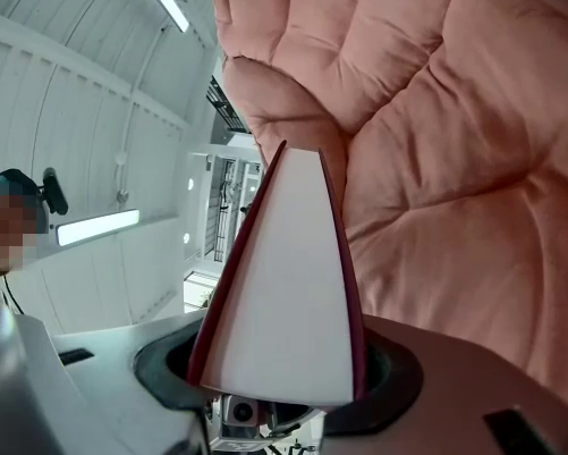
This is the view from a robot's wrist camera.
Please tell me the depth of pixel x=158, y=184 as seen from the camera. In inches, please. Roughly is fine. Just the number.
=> 101
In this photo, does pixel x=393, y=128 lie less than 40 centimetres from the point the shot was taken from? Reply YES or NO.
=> YES.
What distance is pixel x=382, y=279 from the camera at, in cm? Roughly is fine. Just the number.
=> 18
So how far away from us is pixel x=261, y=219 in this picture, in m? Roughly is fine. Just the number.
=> 0.10
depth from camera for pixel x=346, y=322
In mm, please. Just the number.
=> 72
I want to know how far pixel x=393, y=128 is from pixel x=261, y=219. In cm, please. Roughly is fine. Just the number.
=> 24
